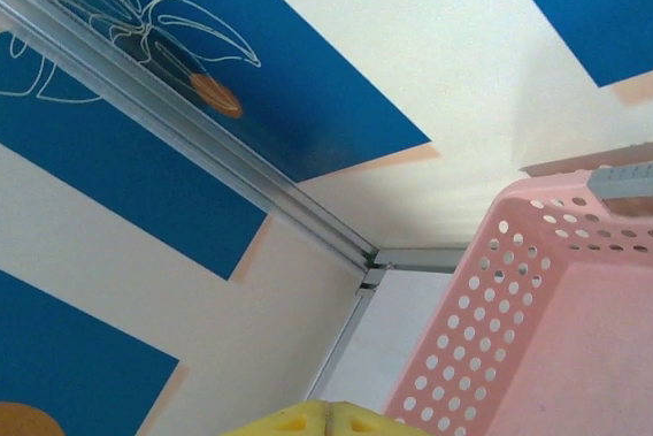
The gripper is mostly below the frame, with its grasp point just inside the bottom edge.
If I wanted my jaws lined up with the pink basket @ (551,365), how far would I slide sideways? -> right 14.6 cm
How far is the pink basket in front of your fingers, counting only the direction they point? -> ~16.4 cm
